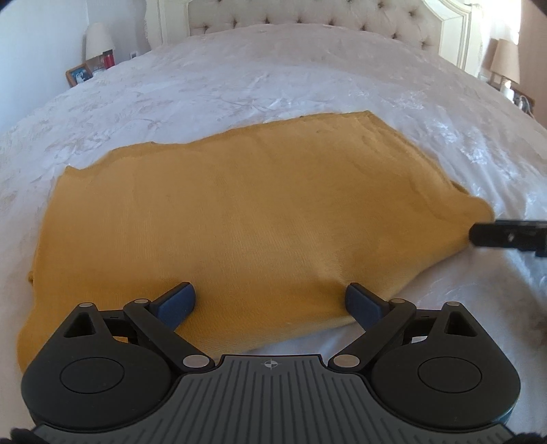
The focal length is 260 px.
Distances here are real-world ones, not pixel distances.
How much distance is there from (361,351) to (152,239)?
15.3cm

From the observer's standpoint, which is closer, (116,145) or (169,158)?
(169,158)

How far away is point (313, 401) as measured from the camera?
47 millimetres

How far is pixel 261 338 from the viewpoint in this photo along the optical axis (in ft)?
0.392

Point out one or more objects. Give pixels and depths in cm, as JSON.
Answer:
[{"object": "bed", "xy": [274, 68], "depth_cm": 54.9}, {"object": "yellow garment", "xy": [239, 212], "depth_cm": 18.4}]

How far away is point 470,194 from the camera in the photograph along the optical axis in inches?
8.40

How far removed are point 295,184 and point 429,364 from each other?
0.565ft

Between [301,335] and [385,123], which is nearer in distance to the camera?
[301,335]

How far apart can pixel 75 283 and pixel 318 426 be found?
7.08 inches

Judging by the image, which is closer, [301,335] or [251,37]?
[301,335]

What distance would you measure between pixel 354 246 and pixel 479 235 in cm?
10.4

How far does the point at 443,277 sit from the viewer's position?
0.146 m

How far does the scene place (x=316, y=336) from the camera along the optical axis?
0.124 metres

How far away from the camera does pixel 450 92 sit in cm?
51.3

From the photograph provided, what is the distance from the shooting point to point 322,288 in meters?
0.141

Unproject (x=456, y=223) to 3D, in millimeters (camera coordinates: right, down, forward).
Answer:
(160, -5, 178)

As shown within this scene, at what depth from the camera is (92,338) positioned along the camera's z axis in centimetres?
6.0

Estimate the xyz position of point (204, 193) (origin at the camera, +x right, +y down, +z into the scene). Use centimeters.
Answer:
(-5.3, -2.9, 20.0)
